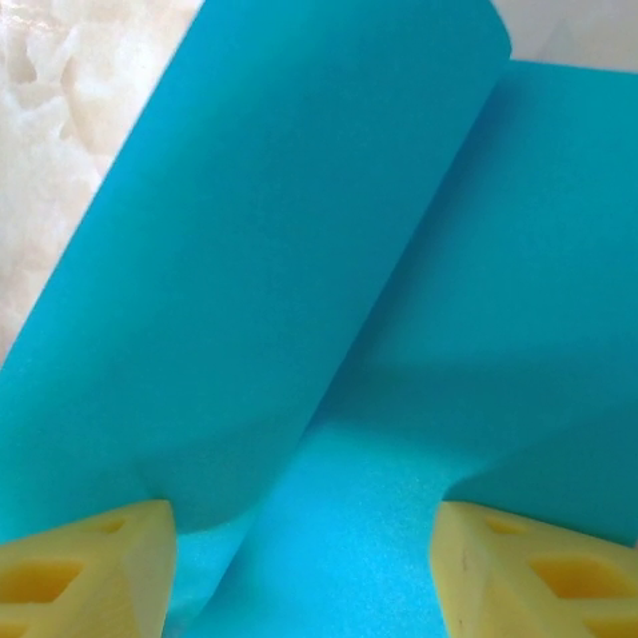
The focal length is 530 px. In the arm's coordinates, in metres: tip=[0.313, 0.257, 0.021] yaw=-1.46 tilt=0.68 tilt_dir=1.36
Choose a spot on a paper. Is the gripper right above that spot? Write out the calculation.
Paper: pixel (278, 240)
Where the gripper would land: (334, 503)
Gap right in the image: about 0.000 m
Gap up in the image: about 0.050 m
Image right, in the arm's axes = (cos(yaw), sin(yaw)) = (cos(-1.46), sin(-1.46)) = (0.111, -0.994)
Image up, in the arm's axes = (-sin(yaw), cos(yaw)) = (0.994, 0.111)
Move = gap right * image right + gap up * image up = 0.000 * (0.111, -0.994) + 0.050 * (0.994, 0.111) = (0.050, 0.006) m
Goal = tip + move = (0.313, 0.257) + (0.050, 0.006) = (0.363, 0.263) m
Length of the move = sqrt(0.050^2 + 0.006^2) = 0.050 m
Lined up (within 0.02 m)? 0.050 >= 0.02, so no
